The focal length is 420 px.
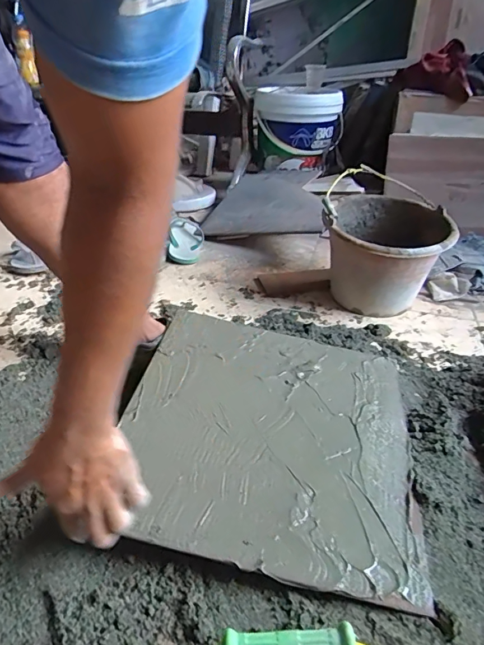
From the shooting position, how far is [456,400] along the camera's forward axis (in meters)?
0.70

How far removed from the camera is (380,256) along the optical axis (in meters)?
0.80

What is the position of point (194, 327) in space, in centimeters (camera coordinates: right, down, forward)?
(-8.4, 0.9, 73.7)

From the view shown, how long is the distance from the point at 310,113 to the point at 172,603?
5.112ft

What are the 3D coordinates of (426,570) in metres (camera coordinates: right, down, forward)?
(0.207, 0.279, 0.476)

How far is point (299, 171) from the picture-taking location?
1.48 metres

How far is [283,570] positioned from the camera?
0.45 meters

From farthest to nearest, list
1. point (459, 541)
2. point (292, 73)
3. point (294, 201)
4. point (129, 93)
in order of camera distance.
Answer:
point (292, 73)
point (294, 201)
point (459, 541)
point (129, 93)

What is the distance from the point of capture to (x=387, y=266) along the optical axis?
0.82m

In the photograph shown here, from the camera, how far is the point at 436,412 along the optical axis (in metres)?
0.68

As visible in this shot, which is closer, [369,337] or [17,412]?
[17,412]

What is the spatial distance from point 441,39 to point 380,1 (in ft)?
1.35

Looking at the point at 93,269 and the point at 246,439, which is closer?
the point at 93,269

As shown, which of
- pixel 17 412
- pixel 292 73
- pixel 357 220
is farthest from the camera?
pixel 292 73

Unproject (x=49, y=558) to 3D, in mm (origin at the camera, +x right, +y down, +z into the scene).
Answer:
(-219, 268, 480)

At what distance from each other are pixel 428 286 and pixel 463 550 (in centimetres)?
67.1

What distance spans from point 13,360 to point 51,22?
0.70 meters

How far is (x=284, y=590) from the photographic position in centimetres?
45.3

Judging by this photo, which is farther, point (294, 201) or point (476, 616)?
point (294, 201)

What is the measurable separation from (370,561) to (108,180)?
47.2cm

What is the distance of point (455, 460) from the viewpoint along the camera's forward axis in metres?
0.60

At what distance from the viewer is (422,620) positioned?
437 mm

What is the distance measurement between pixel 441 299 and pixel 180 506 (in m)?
0.80
